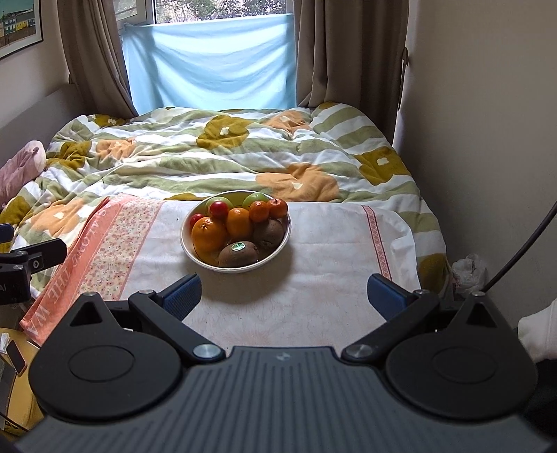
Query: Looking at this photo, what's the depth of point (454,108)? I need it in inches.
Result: Approx. 32.0 in.
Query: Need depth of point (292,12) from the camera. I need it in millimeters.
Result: Approx. 1154 mm.
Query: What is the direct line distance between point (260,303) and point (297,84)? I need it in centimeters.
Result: Approx. 131.0 cm.
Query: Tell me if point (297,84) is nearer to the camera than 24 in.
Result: No.
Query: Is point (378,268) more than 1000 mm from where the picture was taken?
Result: No.
